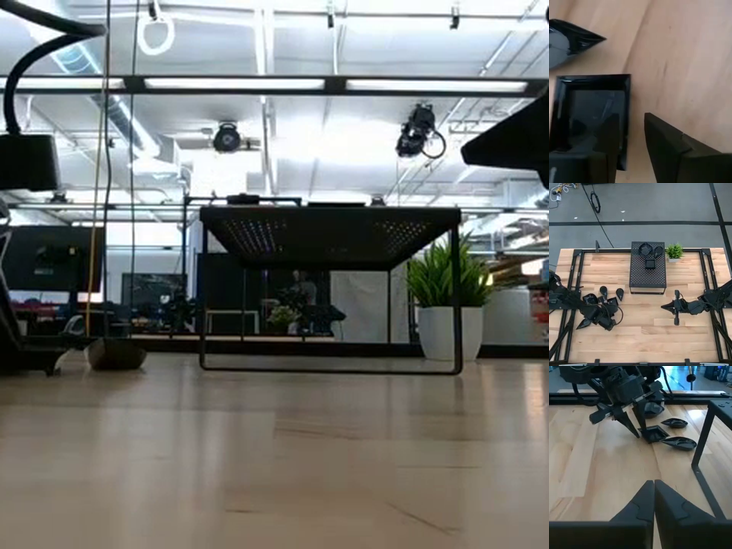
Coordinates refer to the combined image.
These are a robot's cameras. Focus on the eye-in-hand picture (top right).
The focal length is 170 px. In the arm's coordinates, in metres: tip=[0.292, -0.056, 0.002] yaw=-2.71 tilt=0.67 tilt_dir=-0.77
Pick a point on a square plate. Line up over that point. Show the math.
Square plate: pixel (587, 109)
Spot straight below the gripper: (636, 123)
Offset right in the picture ≈ -0.040 m
Offset up in the picture ≈ 0.012 m
Picture right, in the arm's axes = (cos(yaw), sin(yaw)) = (cos(-2.71), sin(-2.71)) = (-0.908, -0.418)
Picture up, in the arm's axes = (-sin(yaw), cos(yaw)) = (0.418, -0.908)
Move = offset right · picture right + offset up · picture up = -0.040 · (-0.908, -0.418) + 0.012 · (0.418, -0.908) = (0.041, 0.006) m
New position = tip + move = (0.292, -0.056) + (0.041, 0.006) = (0.333, -0.050) m
Distance to move = √(0.041² + 0.006²) = 0.041 m
Lined up already (within 0.02 m)? 0.041 ≥ 0.02, so no
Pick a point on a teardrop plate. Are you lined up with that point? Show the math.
Teardrop plate: pixel (553, 43)
Spot straight below the gripper: (636, 123)
Offset right in the picture ≈ -0.071 m
Offset up in the picture ≈ 0.071 m
Picture right, in the arm's axes = (cos(yaw), sin(yaw)) = (cos(-2.71), sin(-2.71)) = (-0.908, -0.418)
Picture up, in the arm's axes = (-sin(yaw), cos(yaw)) = (0.418, -0.908)
Move = offset right · picture right + offset up · picture up = -0.071 · (-0.908, -0.418) + 0.071 · (0.418, -0.908) = (0.094, -0.035) m
New position = tip + move = (0.292, -0.056) + (0.094, -0.035) = (0.386, -0.091) m
Distance to move = √(0.094² + (-0.035)²) = 0.100 m
Lined up (within 0.02 m)? 0.100 ≥ 0.02, so no
